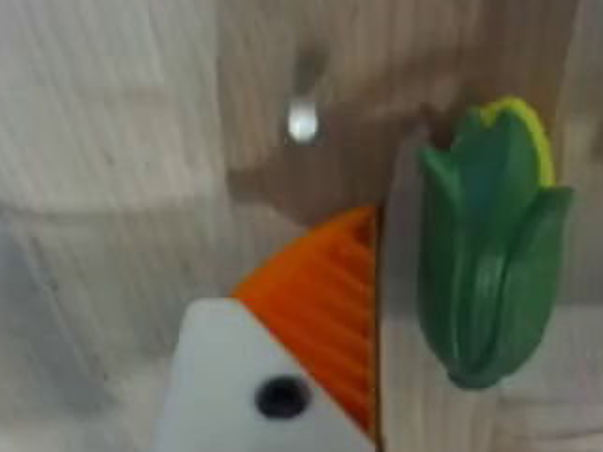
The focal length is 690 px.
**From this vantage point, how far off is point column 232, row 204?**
19.1 centimeters

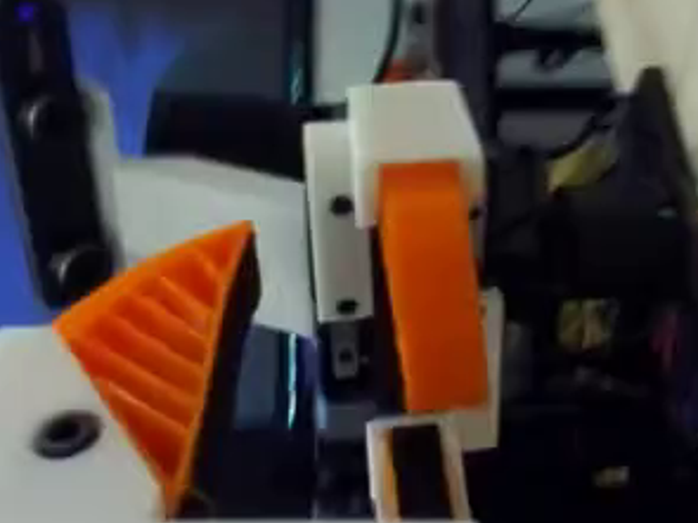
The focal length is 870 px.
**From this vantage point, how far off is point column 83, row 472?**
11.6 centimeters

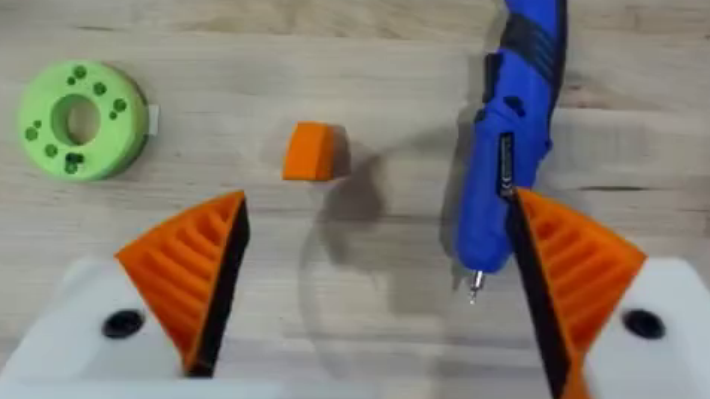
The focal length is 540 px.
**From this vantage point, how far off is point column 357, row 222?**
41.0 centimeters

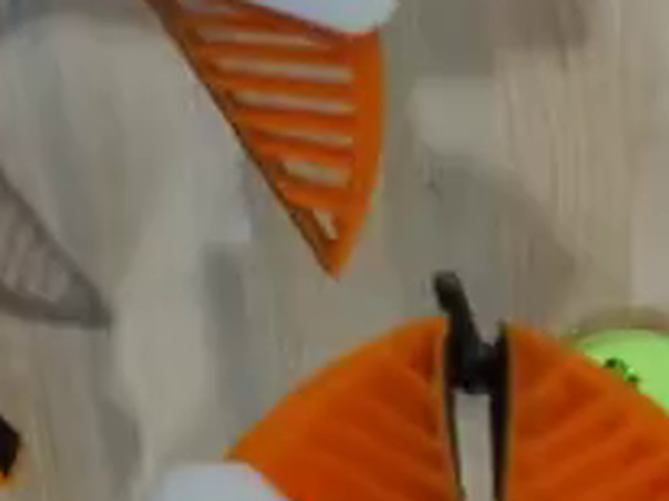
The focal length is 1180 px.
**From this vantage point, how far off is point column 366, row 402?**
17.6 centimeters

